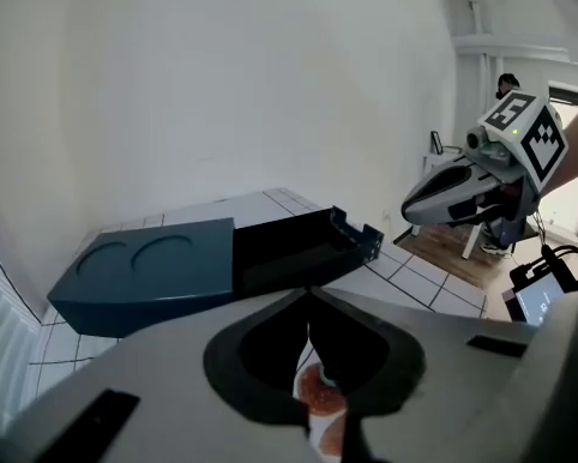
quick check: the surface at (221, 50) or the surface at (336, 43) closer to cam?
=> the surface at (221, 50)
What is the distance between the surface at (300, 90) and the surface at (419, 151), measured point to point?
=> 42.7 inches
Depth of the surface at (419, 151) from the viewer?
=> 41.0 inches
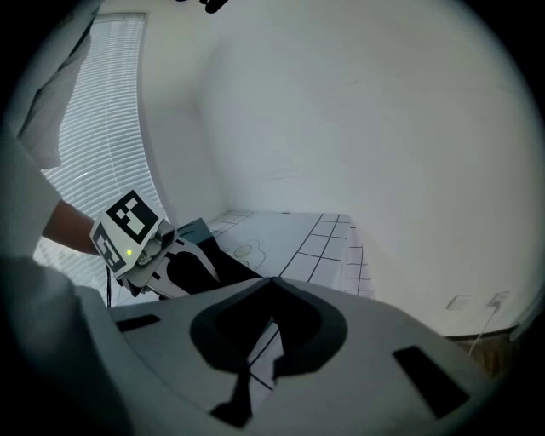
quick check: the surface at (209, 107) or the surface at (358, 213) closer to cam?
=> the surface at (358, 213)
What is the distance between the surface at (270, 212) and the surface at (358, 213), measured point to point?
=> 12.0 inches
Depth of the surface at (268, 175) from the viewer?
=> 17.3 inches
